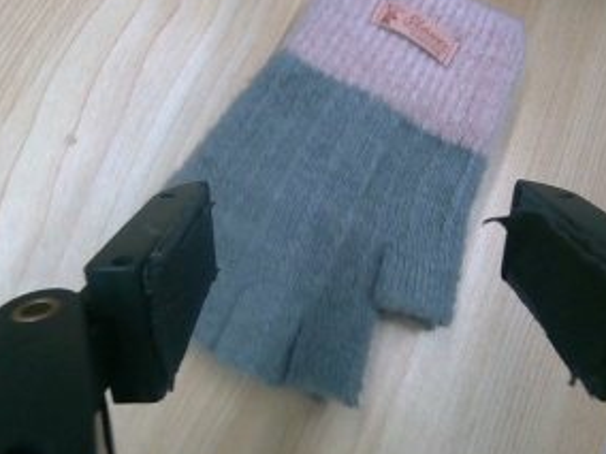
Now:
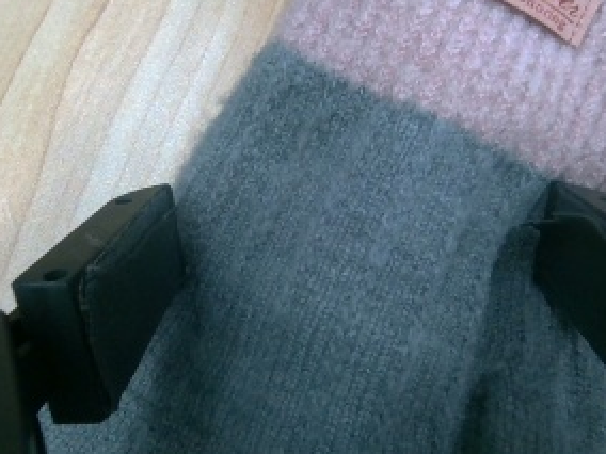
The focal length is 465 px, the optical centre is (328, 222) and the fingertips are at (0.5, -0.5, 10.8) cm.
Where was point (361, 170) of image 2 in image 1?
[327, 121]
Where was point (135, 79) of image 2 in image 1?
[189, 61]
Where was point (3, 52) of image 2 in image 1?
[105, 34]
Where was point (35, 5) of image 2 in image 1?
[128, 7]
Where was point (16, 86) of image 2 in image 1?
[112, 56]
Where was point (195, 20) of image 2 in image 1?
[230, 30]
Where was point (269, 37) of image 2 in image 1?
[278, 46]
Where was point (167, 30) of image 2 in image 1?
[212, 34]
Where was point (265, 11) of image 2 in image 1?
[274, 31]
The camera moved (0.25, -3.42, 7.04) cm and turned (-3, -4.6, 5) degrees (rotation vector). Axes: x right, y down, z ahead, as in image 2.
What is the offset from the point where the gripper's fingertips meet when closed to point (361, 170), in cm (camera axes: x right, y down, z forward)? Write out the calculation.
Same point in image 1: (327, 121)
Lens distortion: small
With the camera's turn undone = (327, 121) rotated by (3, 4.6, -5) degrees = (355, 94)
Shift in y = 94 − 170 = -76 px
Pixels from centre = 94 − 222 = -128 px
Depth = (focal length × move down − pixels from centre × move ahead) / shift = (465 × (-3.42) − (-128) × 7.04) / (-76) = (-1590.3 − (-901.12)) / (-76) = -689.18 / (-76) = 9.1 cm
Right of the camera = (x − centre x) × depth / focal length = (361 − 328) × 9.1 / 465 = 0.6 cm
Down from the camera = (y − centre y) × depth / focal length = (170 − 222) × 9.1 / 465 = -1.0 cm
Offset = (right, down, depth) − fingertips = (0.6, -1.0, 9.1) − (0.5, -0.5, 10.8) = (0.1, -0.5, -1.7) cm
Between the fingers? maybe
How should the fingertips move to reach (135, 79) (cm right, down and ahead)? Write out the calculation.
Same point in image 1: (189, 61)
Lens distortion: small
With the camera's turn undone = (189, 61) rotated by (3, 4.6, -5) degrees = (212, 48)
Shift in x = 212 − 135 = 77 px
Pixels from centre = 212 − 328 = -116 px
Depth = (focal length × move right − pixels from centre × move ahead) / shift = (465 × 0.25 − (-116) × 7.04) / 77 = (116.25 − (-816.64)) / 77 = 932.89 / 77 = 12.1 cm
Right of the camera = (x − centre x) × depth / focal length = (135 − 328) × 12.1 / 465 = -5.0 cm
Down from the camera = (y − centre y) × depth / focal length = (79 − 222) × 12.1 / 465 = -3.7 cm
Offset = (right, down, depth) − fingertips = (-5.0, -3.7, 12.1) − (0.5, -0.5, 10.8) = (-5.5, -3.2, 1.3) cm
Between the fingers? no
